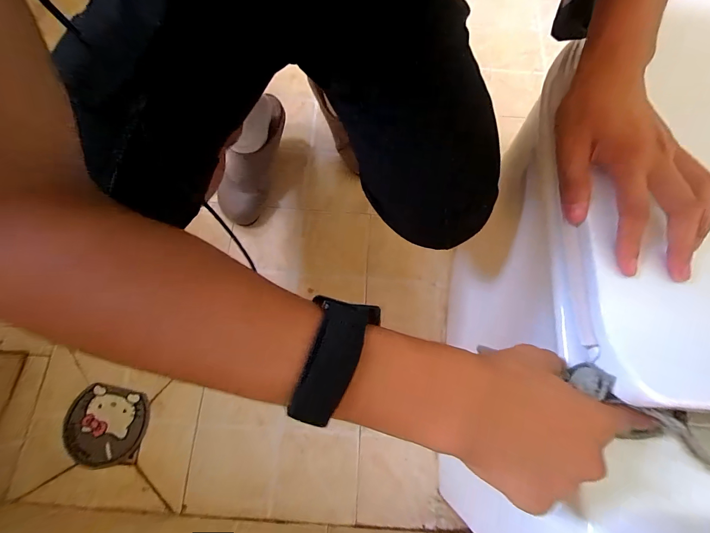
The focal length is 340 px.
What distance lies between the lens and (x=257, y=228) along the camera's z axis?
2.507 ft

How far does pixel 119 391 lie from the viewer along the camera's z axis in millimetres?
659

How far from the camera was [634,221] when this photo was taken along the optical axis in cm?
26.4

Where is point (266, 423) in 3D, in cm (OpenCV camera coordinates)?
(-17.0, 30.0, 65.1)

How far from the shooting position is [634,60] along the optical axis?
0.278 m

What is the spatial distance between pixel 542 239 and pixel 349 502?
21.80 inches

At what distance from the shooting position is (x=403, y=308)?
727 mm

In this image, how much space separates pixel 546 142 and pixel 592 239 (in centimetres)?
12.0

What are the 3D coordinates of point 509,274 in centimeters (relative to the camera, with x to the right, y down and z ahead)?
(18.9, 1.0, 41.6)

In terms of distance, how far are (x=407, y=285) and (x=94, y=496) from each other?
698mm

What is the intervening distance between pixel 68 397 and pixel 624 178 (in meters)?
0.995

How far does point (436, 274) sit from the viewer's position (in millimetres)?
736

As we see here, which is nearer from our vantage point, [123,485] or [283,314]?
[283,314]

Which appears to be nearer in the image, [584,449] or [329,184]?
[584,449]

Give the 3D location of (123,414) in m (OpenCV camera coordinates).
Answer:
(-0.441, 0.281, 0.649)

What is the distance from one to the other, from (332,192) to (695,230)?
631 mm

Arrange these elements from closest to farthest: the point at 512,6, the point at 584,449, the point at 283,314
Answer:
the point at 283,314
the point at 584,449
the point at 512,6

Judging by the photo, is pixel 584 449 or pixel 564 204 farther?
pixel 564 204

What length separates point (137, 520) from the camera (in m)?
0.588

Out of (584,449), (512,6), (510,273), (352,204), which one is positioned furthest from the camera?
(512,6)

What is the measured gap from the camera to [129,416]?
65.0 centimetres

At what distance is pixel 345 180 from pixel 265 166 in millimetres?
184

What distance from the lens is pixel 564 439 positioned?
0.684ft
